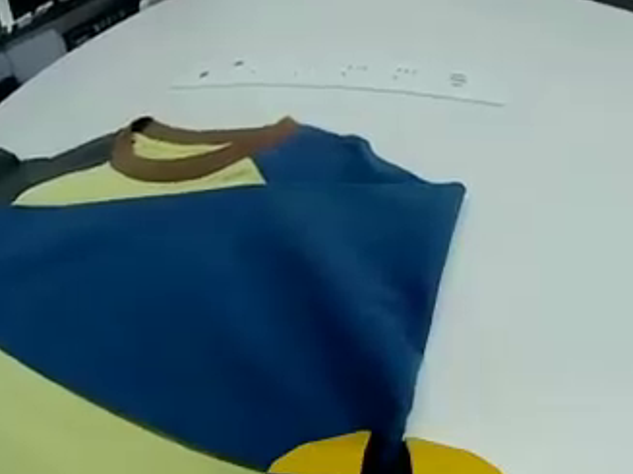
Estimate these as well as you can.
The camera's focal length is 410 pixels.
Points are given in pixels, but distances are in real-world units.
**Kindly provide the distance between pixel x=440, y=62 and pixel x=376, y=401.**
300 mm.

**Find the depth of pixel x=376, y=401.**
120 mm.

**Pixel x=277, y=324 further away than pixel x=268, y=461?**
Yes.

